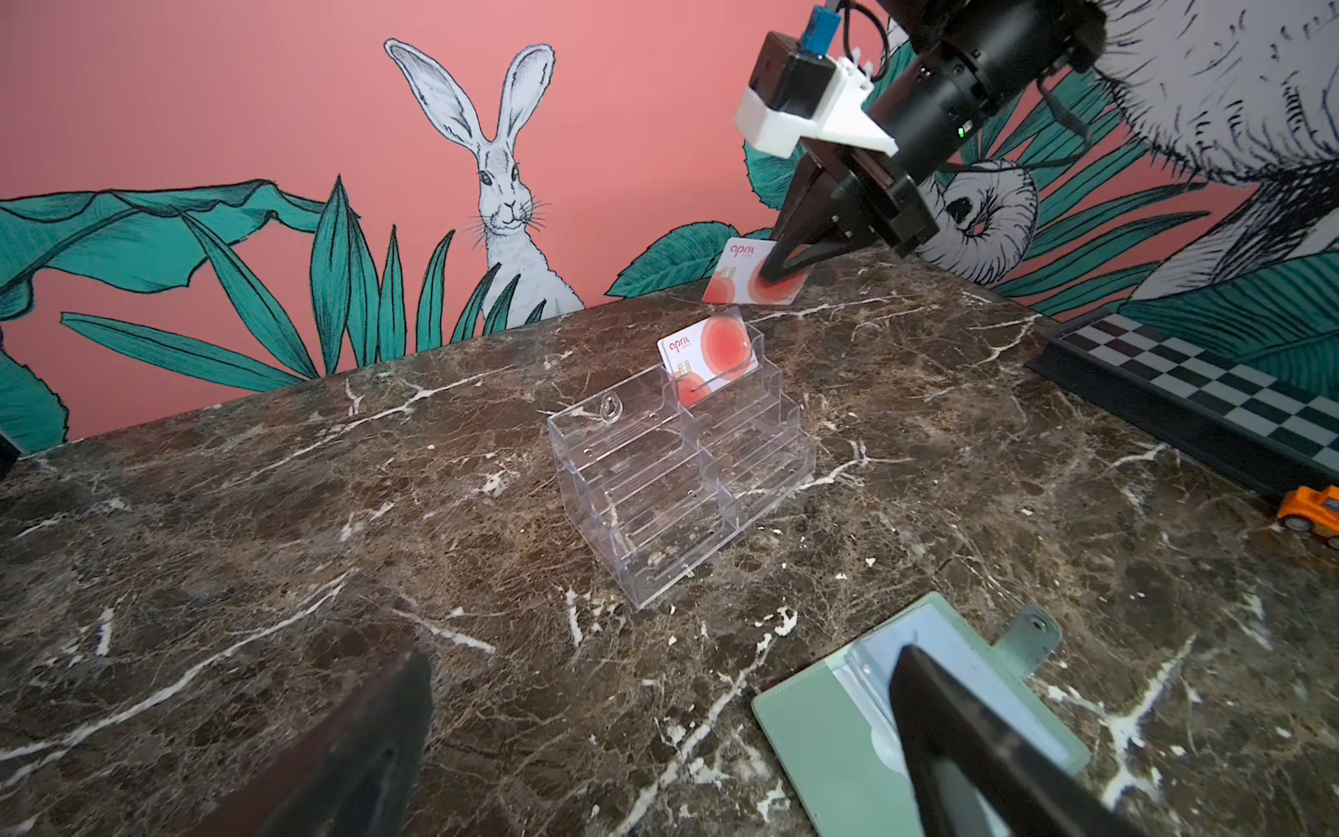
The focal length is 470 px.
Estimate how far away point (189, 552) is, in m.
0.366
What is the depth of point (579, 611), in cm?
32.9
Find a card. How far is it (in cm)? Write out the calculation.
Pixel: (708, 356)
Edges: (695, 323), (723, 387)
Apparent size = sqrt((723 - 695)^2 + (387 - 323)^2) = 70 px
Actual size: about 5.5 cm
Depth = focal length * actual size / apparent size = 470 * 5.5 / 70 = 36.9 cm
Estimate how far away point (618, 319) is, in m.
0.622
